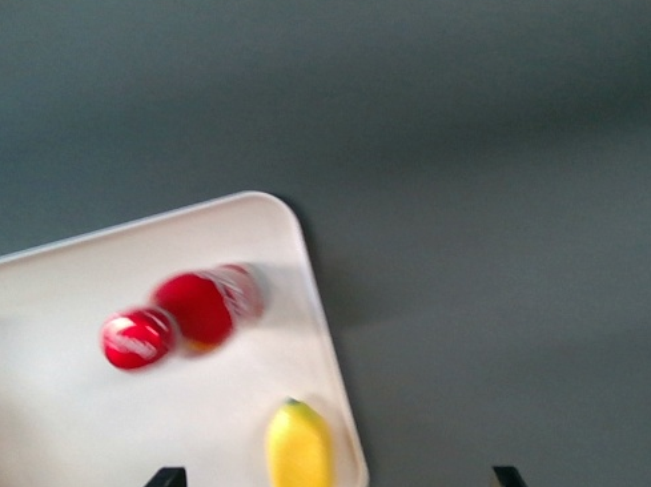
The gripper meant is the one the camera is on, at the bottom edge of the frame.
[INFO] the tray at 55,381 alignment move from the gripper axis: left by 23.9 cm and down by 4.3 cm
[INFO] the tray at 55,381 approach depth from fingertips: 24.6 cm
